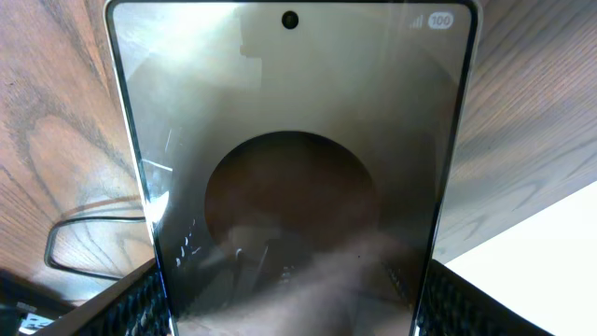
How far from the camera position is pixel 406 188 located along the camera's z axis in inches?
2.80

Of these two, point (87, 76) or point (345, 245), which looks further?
point (87, 76)

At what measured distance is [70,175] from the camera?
0.222 meters

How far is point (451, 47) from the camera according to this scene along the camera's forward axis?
6.1 cm

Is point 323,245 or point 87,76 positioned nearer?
point 323,245

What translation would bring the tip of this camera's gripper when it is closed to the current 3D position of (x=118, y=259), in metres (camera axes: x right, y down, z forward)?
(-0.229, 0.081, 0.283)

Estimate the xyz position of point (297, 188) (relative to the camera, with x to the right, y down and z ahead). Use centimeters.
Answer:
(-0.1, 0.5, 7.1)

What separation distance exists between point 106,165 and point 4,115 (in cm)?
6.3

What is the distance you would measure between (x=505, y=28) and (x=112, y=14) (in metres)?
0.194

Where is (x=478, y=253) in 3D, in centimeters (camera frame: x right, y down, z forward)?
(35.6, 17.1, 60.6)

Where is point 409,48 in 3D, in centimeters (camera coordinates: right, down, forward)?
(2.2, -2.4, 6.1)

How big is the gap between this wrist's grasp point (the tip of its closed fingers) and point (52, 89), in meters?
0.165

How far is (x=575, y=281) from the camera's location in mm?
431

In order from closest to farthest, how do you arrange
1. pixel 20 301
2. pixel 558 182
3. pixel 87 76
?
pixel 87 76 → pixel 558 182 → pixel 20 301

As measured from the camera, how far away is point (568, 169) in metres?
0.344

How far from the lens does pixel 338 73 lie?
2.47 inches

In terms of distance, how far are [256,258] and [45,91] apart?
16.4 centimetres

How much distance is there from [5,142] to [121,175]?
2.67 inches

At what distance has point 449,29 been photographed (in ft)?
0.197

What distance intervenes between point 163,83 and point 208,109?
0.41 inches

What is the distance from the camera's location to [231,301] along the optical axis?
0.271 feet

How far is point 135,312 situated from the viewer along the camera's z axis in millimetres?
63

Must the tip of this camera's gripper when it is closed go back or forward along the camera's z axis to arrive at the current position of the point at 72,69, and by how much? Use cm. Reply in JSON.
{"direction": "forward", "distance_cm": 5.7}

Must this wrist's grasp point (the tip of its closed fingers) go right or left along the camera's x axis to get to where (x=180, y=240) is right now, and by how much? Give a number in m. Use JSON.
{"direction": "left", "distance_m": 0.029}

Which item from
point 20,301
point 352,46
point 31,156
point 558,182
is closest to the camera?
point 352,46

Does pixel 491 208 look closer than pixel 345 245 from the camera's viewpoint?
No
